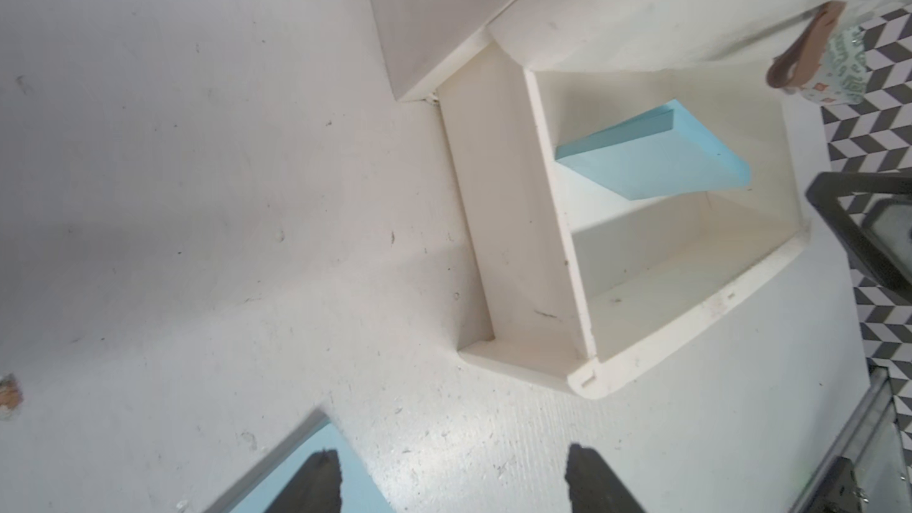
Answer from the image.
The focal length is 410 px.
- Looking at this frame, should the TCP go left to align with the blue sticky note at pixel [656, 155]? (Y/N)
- N
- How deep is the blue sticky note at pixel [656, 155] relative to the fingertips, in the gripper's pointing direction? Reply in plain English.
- The along-axis distance from the fingertips to the blue sticky note at pixel [656, 155] works out to 15.3 cm.
